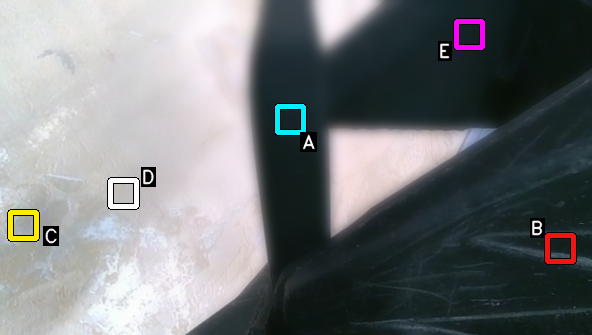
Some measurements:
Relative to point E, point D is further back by 16.6 cm.
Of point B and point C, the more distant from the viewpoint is point C.
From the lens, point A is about 7.0 cm away.
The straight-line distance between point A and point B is 5.0 cm.
